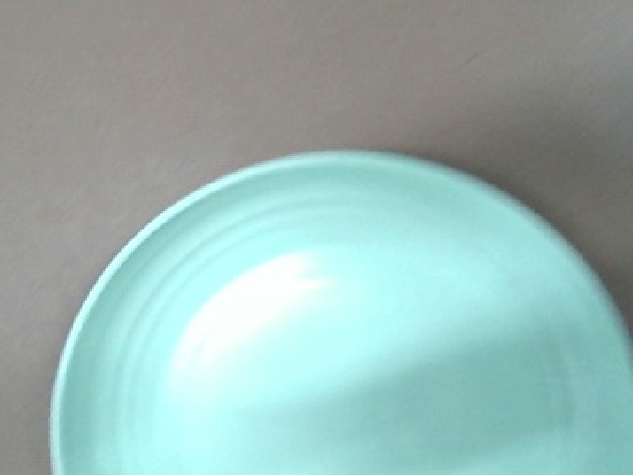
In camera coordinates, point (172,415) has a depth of 0.247 metres.
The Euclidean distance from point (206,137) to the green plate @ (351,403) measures 0.109 metres.
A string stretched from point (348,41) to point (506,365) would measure 0.125 metres.
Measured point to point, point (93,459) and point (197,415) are 0.041 metres apart.
